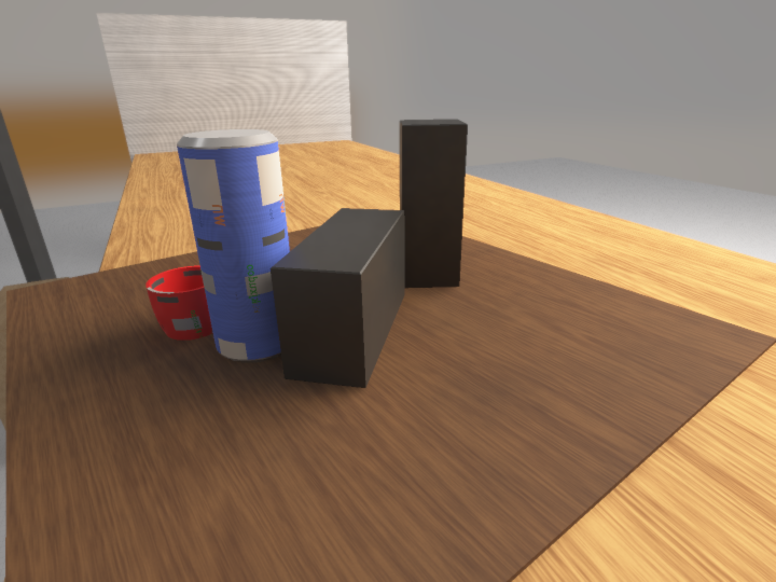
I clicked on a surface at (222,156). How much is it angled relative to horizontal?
~90°
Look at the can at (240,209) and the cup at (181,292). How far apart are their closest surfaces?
~0.008 meters
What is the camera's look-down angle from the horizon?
~24°
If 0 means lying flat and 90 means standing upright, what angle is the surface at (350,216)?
~0°
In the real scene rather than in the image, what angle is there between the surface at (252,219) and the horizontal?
~90°
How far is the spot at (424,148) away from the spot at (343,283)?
~0.154 meters
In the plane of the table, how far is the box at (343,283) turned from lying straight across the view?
~78°
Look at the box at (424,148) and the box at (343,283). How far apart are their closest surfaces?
~0.015 meters
